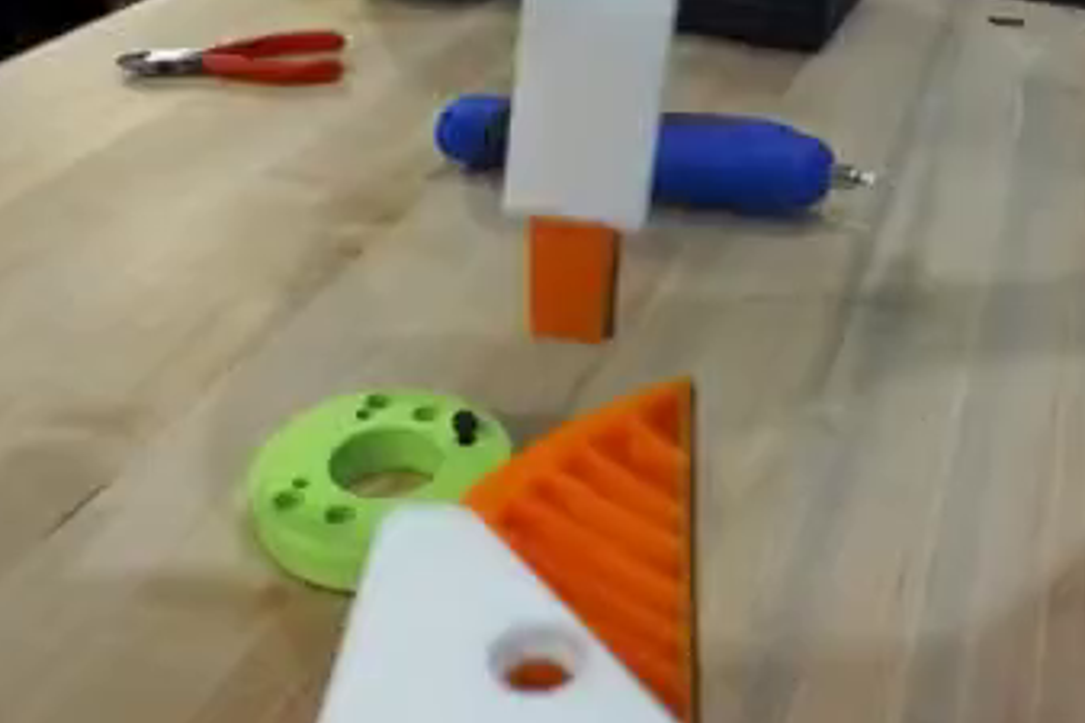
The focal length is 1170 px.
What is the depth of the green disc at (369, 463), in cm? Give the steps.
Actual size ~ 8.6 cm
Endpoints: (266, 550), (451, 396)
Apparent size = sqrt((451 - 266)**2 + (550 - 396)**2) = 241 px
Depth = focal length * actual size / apparent size = 1170 * 8.6 / 241 = 41.8 cm
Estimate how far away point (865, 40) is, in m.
0.827
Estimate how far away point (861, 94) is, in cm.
74.7
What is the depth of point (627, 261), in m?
0.557
